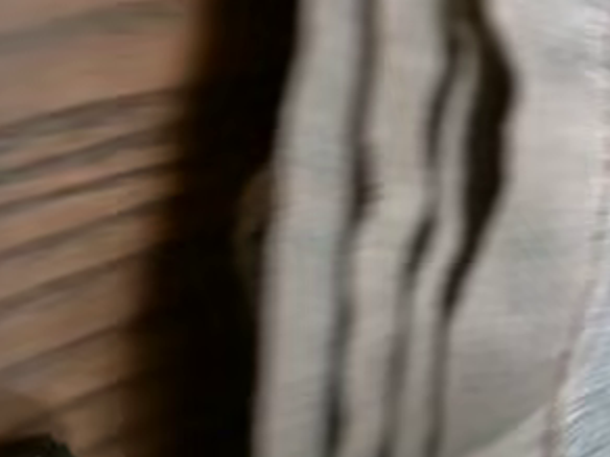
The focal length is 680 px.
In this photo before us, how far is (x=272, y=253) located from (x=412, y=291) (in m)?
0.018

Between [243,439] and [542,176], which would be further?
[243,439]

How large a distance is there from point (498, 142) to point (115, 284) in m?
0.057

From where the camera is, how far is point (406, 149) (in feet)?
0.275

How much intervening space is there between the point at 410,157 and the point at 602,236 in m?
0.036

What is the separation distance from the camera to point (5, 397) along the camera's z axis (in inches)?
3.74

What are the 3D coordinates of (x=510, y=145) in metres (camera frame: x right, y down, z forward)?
(0.026, -0.011, 0.085)

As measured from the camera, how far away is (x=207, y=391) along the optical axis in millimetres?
112

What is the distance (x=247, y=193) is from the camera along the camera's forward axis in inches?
4.36

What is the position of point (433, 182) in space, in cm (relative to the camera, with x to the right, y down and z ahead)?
(1.6, -0.6, 8.5)

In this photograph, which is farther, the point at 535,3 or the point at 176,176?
the point at 176,176

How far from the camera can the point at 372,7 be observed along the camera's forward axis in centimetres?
8.4

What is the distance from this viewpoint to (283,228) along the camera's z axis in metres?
0.080

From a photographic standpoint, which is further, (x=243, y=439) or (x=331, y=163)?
(x=243, y=439)

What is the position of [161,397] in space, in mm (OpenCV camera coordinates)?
(-22, 26, 108)

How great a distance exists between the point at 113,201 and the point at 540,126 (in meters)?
0.059

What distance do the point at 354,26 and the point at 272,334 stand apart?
1.52 inches

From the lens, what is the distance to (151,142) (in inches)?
3.97

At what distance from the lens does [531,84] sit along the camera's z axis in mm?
85

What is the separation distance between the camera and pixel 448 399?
3.45 inches
